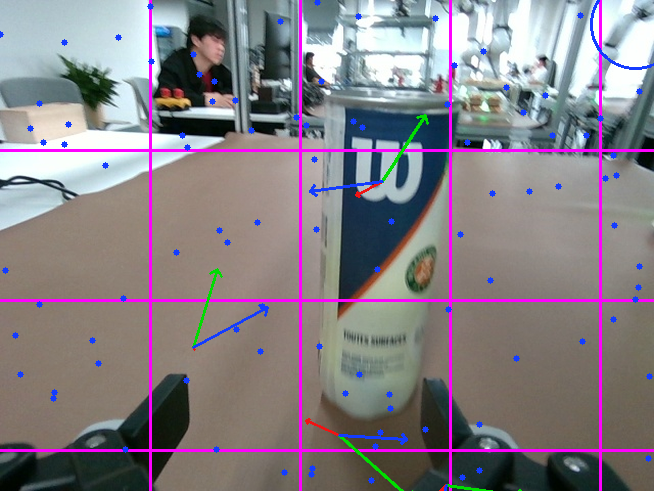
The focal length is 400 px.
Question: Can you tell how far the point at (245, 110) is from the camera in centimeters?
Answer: 126.8 centimeters.

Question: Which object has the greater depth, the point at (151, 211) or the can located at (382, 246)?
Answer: The point at (151, 211).

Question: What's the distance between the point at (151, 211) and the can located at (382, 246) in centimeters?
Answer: 54.3 centimeters.

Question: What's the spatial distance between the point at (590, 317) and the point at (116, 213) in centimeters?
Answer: 66.3 centimeters.

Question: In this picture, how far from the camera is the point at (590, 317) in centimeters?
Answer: 40.0 centimeters.

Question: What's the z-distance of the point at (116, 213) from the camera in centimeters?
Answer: 63.2 centimeters.

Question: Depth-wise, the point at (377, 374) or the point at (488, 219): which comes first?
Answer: The point at (377, 374).

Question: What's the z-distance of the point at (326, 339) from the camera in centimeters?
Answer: 26.5 centimeters.

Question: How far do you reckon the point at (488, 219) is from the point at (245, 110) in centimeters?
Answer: 90.3 centimeters.

